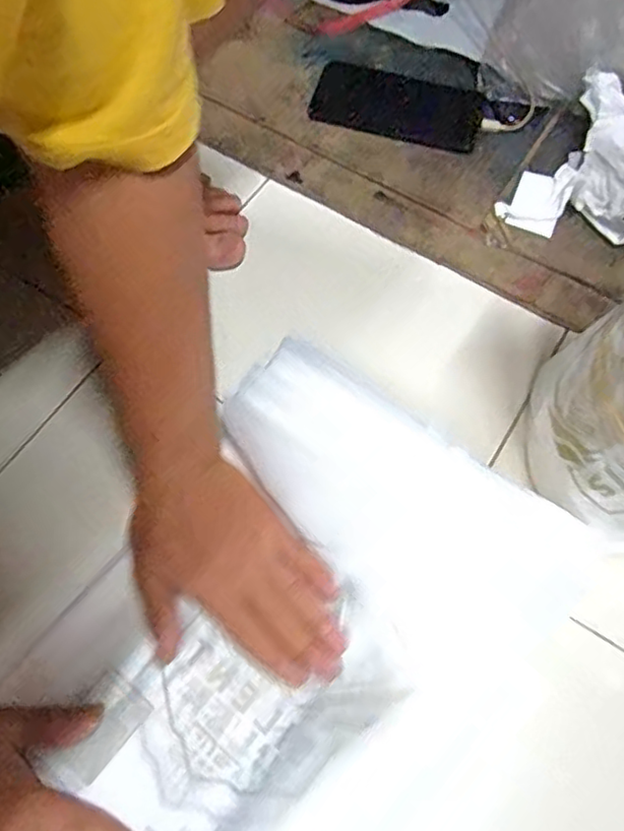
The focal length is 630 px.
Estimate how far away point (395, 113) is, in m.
0.623
